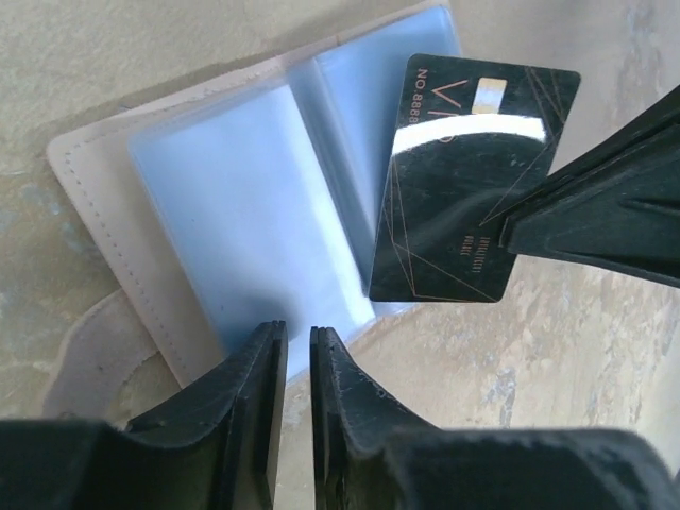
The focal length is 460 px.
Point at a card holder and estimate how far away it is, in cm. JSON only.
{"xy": [262, 165], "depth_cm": 14.1}
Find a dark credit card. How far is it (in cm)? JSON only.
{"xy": [485, 111], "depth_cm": 14.1}
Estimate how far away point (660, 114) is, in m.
0.142
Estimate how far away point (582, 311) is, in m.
0.300
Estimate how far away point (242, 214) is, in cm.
14.0
